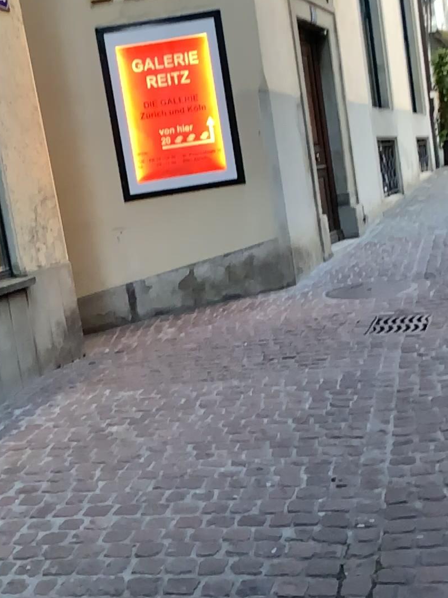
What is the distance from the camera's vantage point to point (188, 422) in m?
4.26

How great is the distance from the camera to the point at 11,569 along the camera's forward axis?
2929mm

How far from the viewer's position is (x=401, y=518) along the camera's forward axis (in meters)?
2.97

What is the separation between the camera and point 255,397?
455 cm

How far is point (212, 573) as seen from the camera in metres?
2.75

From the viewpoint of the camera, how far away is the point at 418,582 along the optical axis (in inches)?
101

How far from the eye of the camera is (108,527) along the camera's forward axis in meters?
3.17

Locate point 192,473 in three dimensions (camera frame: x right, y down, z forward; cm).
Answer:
(-13, 70, 360)

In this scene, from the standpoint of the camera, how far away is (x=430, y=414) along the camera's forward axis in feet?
12.9

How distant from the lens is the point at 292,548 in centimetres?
286
